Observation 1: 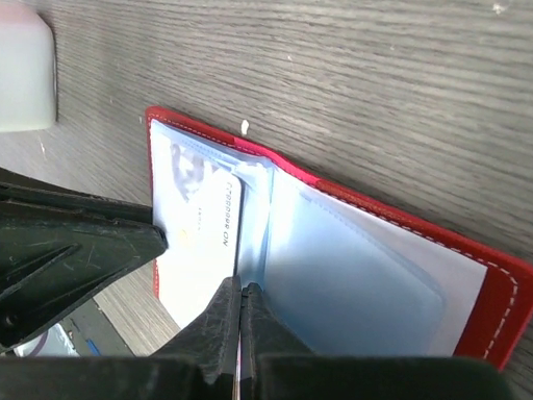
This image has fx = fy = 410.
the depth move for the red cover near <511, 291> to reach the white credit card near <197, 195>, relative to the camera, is farther
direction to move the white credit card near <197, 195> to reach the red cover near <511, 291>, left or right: right
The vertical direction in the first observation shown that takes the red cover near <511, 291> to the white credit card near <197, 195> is up.
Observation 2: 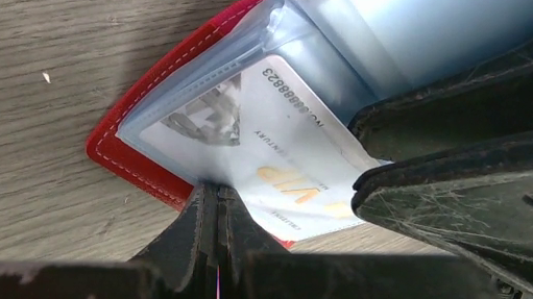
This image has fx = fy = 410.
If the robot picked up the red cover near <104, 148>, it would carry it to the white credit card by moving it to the right in the frame.
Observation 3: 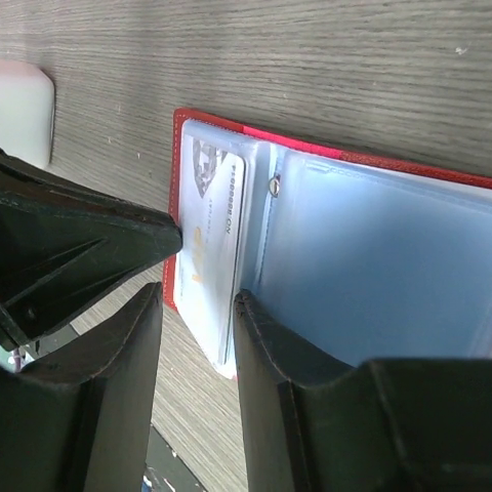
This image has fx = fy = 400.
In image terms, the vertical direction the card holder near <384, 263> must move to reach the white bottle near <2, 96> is up.
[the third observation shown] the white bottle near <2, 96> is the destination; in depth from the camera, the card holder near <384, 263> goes farther
